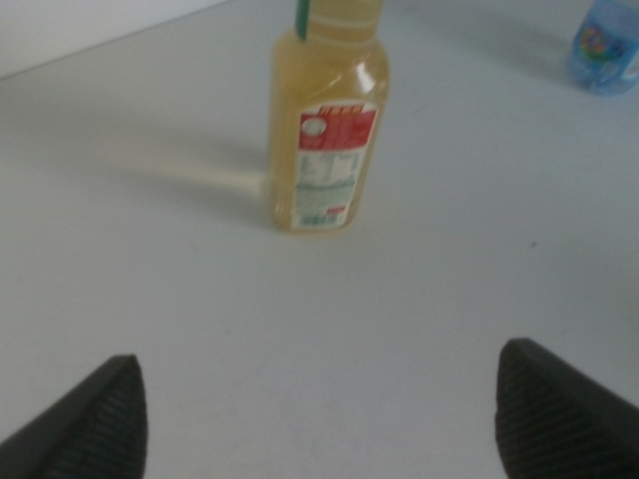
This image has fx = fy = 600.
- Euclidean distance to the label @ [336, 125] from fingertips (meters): 0.236
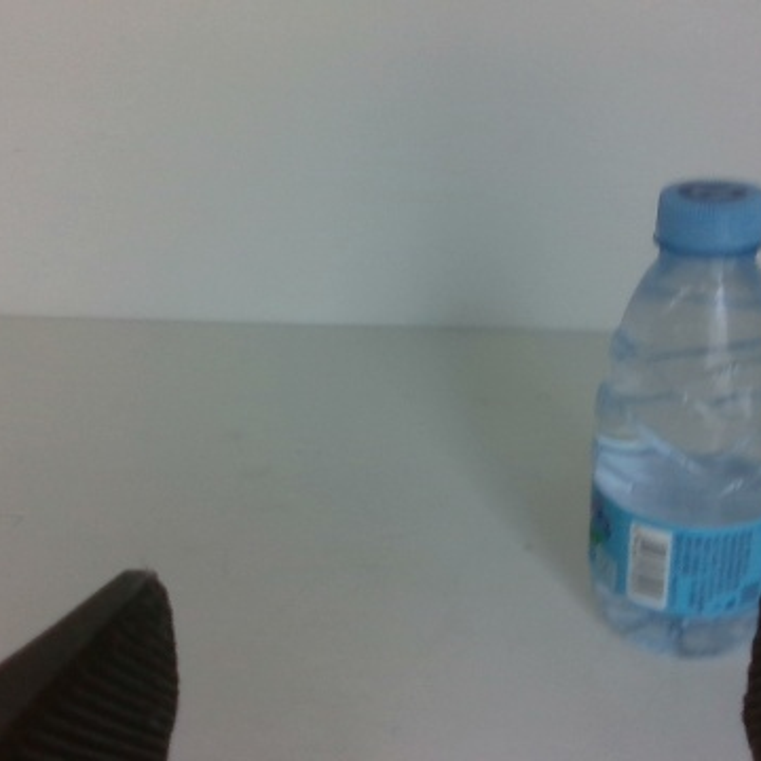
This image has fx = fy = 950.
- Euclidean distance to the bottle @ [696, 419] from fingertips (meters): 0.189
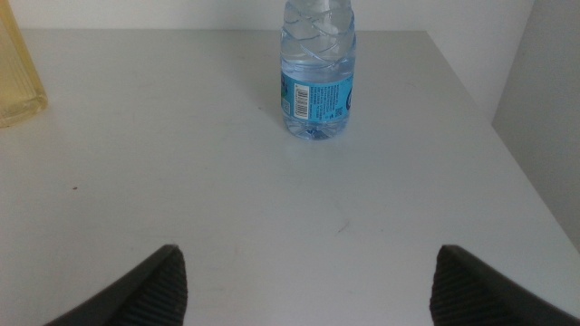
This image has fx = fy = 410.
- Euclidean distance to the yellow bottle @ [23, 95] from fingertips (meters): 0.405
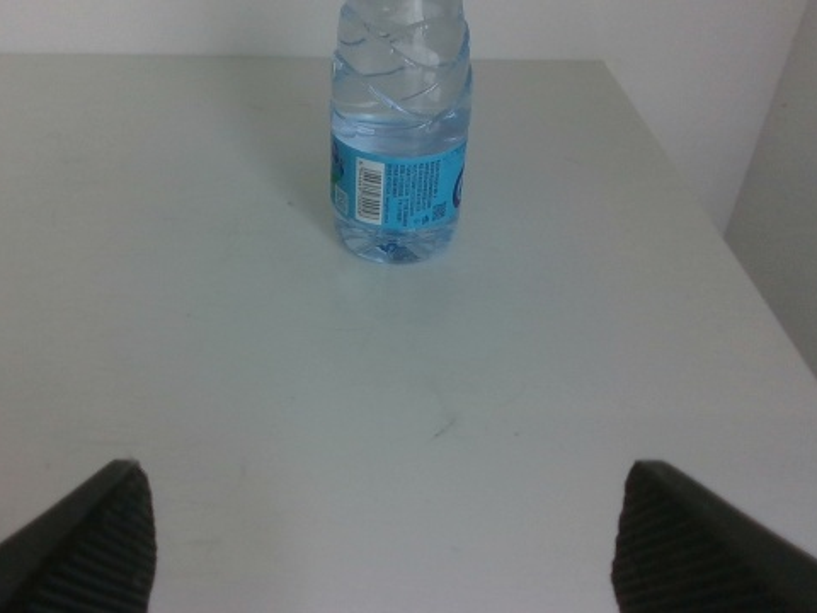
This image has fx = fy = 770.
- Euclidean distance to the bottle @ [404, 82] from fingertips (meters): 0.240
